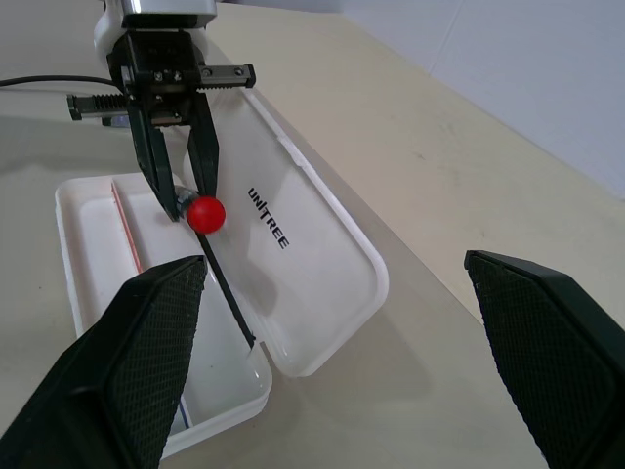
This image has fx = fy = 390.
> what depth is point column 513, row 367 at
about 8.0 cm
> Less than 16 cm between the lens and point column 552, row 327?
yes
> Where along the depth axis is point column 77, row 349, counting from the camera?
about 6.1 cm
